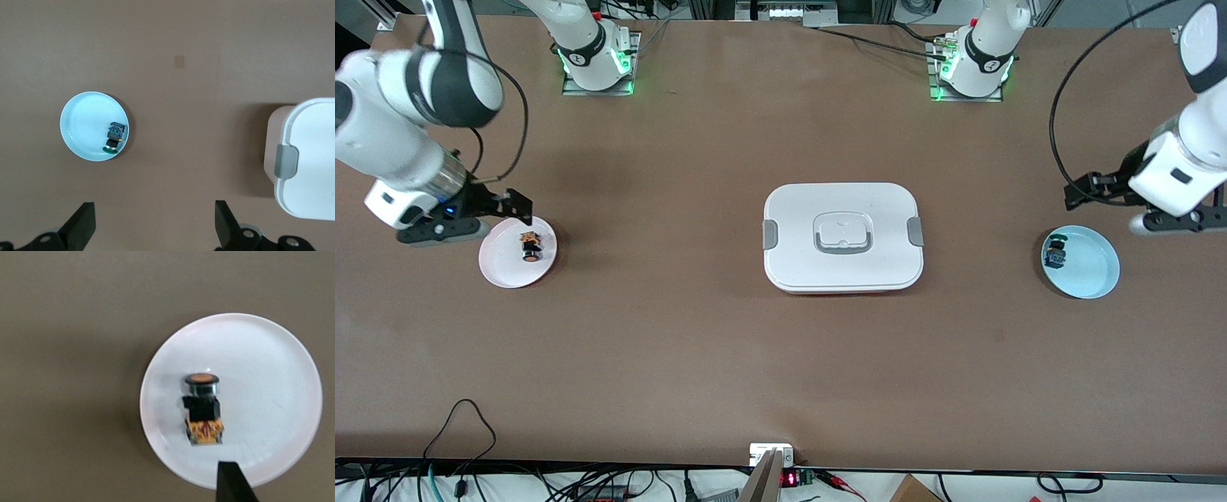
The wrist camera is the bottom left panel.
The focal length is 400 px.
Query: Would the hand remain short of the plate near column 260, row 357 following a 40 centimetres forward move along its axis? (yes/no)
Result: No
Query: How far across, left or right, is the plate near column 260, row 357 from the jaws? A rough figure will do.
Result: 15 centimetres right
